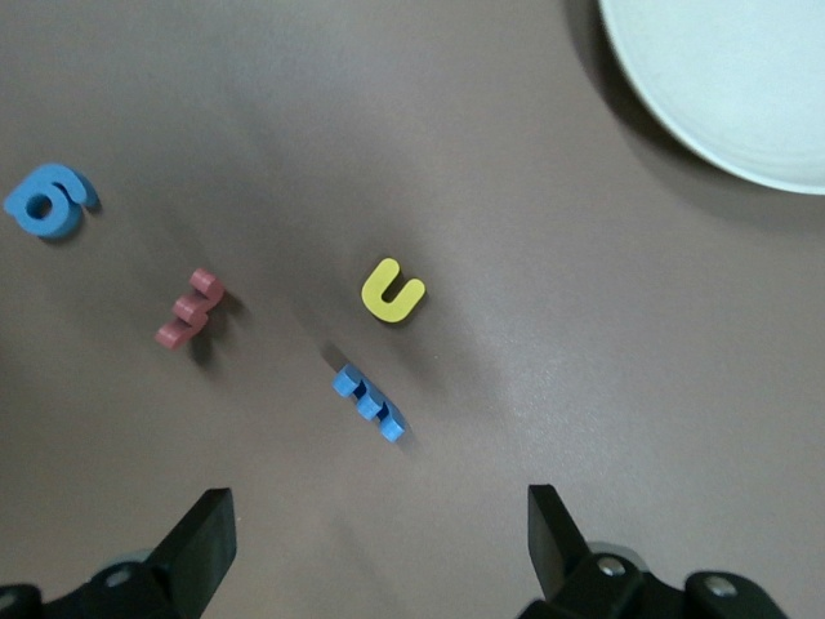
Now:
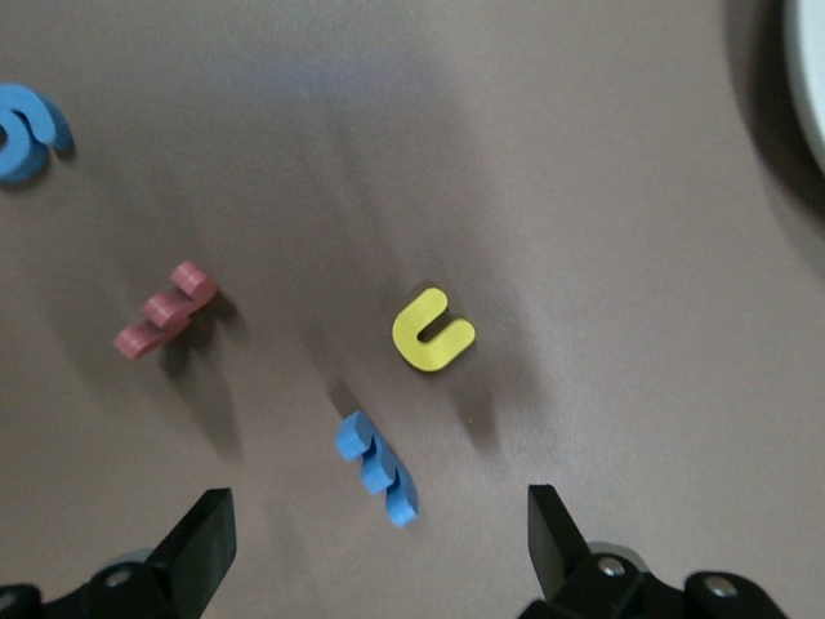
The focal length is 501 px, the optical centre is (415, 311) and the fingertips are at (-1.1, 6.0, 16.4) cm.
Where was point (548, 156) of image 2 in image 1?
[456, 143]
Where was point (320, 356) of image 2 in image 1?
[311, 327]
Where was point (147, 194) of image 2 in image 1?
[160, 227]
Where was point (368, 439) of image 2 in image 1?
[357, 381]
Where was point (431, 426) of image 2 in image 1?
[405, 365]
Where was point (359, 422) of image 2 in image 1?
[348, 371]
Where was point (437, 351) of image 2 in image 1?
[399, 306]
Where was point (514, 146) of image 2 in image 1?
[429, 140]
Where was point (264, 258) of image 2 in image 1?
[256, 260]
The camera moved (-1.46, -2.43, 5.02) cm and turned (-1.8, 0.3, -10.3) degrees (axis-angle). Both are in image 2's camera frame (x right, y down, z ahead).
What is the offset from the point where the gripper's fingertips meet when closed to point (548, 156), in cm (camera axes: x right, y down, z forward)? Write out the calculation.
Same point in image 1: (456, 143)
Lens distortion: small
Corrected for the turn = (456, 143) rotated by (1.8, -0.3, 10.3) degrees = (485, 135)
Shift in x = 485 - 548 = -63 px
Pixels from centre = 485 - 415 = 70 px
Depth = (focal length × move right - pixels from centre × move ahead) / shift = (501 × (-1.46) - 70 × 5.02) / (-63) = (-731.46 - 351.4) / (-63) = -1082.86 / (-63) = 17.2 cm
Right of the camera = (x - centre x) × depth / focal length = (548 - 415) × 17.2 / 501 = 4.6 cm
Down from the camera = (y - centre y) × depth / focal length = (156 - 311) × 17.2 / 501 = -5.3 cm
From the fingertips = (right, down, depth) - fingertips = (4.6, -5.3, 17.2) - (-1.1, 6.0, 16.4) = (5.7, -11.3, 0.8) cm
Is that point where the fingertips would close? no
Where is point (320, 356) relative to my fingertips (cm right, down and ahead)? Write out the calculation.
Same point in image 1: (311, 327)
Lens distortion: small
Corrected for the turn = (311, 327) rotated by (1.8, -0.3, 10.3) degrees = (308, 292)
Shift in y = 292 - 356 = -64 px
Pixels from centre = 292 - 311 = -19 px
Depth = (focal length × move down - pixels from centre × move ahead) / shift = (501 × (-2.43) - (-19) × 5.02) / (-64) = (-1217.43 - (-95.38)) / (-64) = -1122.05 / (-64) = 17.5 cm
Right of the camera = (x - centre x) × depth / focal length = (320 - 415) × 17.5 / 501 = -3.3 cm
Down from the camera = (y - centre y) × depth / focal length = (356 - 311) × 17.5 / 501 = 1.6 cm
From the fingertips = (right, down, depth) - fingertips = (-3.3, 1.6, 17.5) - (-1.1, 6.0, 16.4) = (-2.2, -4.4, 1.1) cm
Is that point where the fingertips would close? no
